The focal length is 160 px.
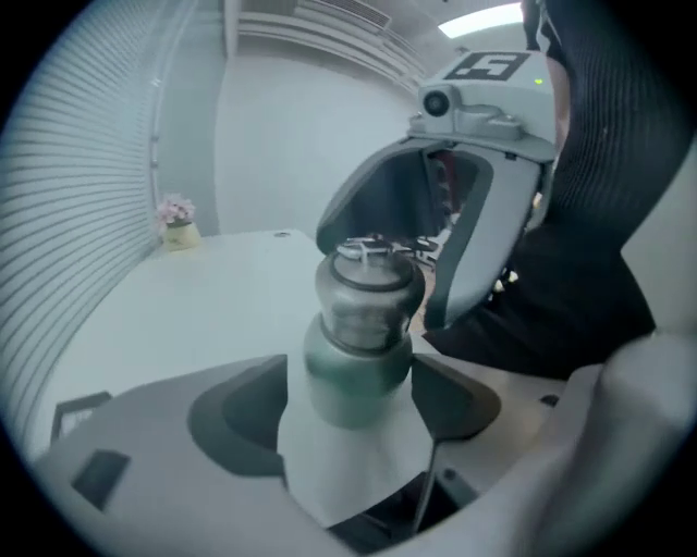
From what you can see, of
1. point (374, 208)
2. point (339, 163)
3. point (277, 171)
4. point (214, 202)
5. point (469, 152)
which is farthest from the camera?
point (339, 163)

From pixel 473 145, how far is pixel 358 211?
8.6cm

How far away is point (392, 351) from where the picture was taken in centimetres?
7.5

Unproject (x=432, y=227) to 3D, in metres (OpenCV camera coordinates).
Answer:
(0.079, -0.046, 0.142)

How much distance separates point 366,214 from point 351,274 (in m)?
0.067

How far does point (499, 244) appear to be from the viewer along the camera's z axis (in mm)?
45

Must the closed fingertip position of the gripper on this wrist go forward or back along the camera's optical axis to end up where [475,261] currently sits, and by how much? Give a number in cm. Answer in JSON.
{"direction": "back", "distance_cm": 6.4}

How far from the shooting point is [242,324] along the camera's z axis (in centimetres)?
21.0

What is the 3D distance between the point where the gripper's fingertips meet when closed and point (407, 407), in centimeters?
9.6

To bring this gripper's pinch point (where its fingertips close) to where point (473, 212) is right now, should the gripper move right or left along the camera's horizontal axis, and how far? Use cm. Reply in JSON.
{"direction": "right", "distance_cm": 3.9}

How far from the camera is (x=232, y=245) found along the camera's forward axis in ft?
1.563

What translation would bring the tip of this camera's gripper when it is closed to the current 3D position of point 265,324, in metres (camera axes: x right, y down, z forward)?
(-0.130, 0.017, 0.107)

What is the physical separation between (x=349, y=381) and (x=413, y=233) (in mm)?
128

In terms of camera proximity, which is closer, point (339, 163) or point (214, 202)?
point (214, 202)

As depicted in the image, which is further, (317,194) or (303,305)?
(317,194)

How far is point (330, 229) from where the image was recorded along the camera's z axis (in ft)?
0.325

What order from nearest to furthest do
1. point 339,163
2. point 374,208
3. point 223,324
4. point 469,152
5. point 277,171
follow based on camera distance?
point 469,152, point 374,208, point 223,324, point 277,171, point 339,163

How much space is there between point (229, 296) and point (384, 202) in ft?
0.975

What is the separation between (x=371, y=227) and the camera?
120mm

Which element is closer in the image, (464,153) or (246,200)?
(464,153)

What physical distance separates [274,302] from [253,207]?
5.198 feet

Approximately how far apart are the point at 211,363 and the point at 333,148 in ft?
6.982

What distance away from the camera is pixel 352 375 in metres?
0.074

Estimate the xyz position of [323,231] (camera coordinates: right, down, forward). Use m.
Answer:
(-0.015, -0.028, 0.097)

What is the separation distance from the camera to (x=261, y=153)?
124.1 centimetres

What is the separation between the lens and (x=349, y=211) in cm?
10.4

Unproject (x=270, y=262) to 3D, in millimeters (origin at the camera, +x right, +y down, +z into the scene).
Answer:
(-199, -35, 391)
